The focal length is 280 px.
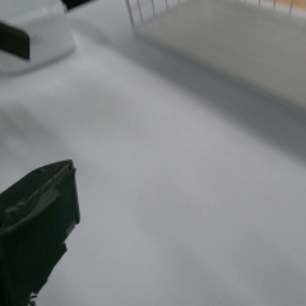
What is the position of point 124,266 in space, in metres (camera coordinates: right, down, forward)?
(-0.019, 0.080, 0.197)

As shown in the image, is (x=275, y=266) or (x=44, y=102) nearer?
(x=275, y=266)

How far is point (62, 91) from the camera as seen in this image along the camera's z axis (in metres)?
0.349

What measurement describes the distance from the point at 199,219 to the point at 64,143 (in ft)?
0.521

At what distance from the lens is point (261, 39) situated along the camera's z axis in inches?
12.61

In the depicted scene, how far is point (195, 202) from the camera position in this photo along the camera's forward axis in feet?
0.714

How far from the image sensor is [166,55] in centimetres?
36.2

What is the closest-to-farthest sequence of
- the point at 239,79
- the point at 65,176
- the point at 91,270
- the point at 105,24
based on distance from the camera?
the point at 65,176 < the point at 91,270 < the point at 239,79 < the point at 105,24

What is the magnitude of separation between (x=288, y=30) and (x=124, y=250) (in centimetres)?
31.5

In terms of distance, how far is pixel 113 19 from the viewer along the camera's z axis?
45.7cm

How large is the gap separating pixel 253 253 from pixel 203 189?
0.062 meters

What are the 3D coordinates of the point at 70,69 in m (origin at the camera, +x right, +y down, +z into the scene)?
(-0.106, -0.110, 0.380)

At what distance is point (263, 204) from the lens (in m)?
0.204

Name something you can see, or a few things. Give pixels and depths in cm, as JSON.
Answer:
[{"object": "tub", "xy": [39, 26], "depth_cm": 35.9}]

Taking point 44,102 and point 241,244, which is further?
point 44,102

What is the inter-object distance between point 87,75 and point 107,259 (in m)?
0.241

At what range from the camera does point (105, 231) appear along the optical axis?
217mm

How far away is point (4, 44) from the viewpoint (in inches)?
10.05
